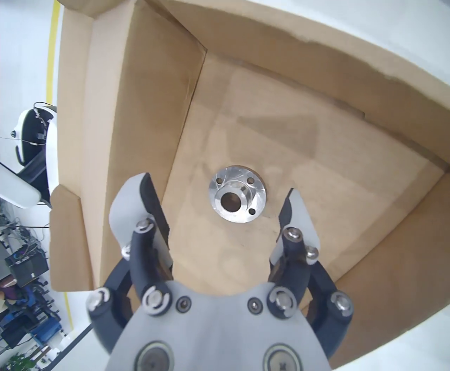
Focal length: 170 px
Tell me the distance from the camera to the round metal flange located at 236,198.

14.7 centimeters

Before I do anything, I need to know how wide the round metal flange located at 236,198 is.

5.5 centimeters

